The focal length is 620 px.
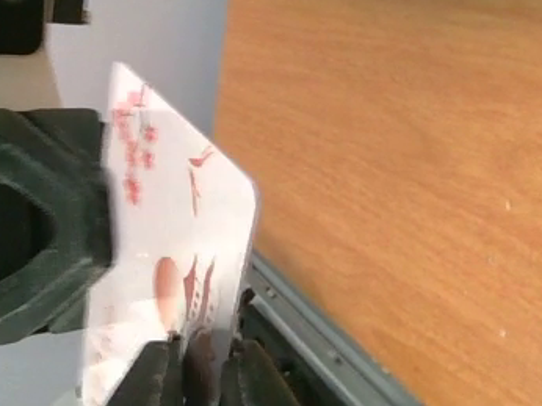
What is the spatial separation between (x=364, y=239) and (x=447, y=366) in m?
0.094

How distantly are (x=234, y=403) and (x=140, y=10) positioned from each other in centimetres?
60.3

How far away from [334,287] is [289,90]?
15.7cm

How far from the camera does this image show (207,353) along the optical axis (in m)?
0.091

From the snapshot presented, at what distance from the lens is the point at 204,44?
0.664m

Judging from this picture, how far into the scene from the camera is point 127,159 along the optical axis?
122mm

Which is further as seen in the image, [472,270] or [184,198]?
[472,270]

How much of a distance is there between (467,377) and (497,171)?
106 millimetres

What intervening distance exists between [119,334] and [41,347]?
2.117ft

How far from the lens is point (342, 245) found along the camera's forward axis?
0.429 m

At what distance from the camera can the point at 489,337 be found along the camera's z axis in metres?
0.320

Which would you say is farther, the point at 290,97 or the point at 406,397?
the point at 290,97

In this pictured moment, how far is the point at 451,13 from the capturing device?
33.1 cm

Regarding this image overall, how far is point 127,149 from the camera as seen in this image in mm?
122

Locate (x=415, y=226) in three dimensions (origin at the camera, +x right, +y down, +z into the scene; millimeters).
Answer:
(81, 13, 364)

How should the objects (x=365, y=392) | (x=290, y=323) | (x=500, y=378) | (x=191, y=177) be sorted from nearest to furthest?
1. (x=191, y=177)
2. (x=500, y=378)
3. (x=365, y=392)
4. (x=290, y=323)

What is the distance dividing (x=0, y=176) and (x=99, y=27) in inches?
20.18

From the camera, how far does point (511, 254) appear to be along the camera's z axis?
30.6cm

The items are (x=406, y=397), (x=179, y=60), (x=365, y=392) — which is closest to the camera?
(x=406, y=397)

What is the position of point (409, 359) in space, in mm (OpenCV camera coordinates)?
(78, 89, 373)

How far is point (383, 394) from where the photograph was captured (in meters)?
0.403

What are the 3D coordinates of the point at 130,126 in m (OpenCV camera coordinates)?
(-0.028, -0.015, 0.120)
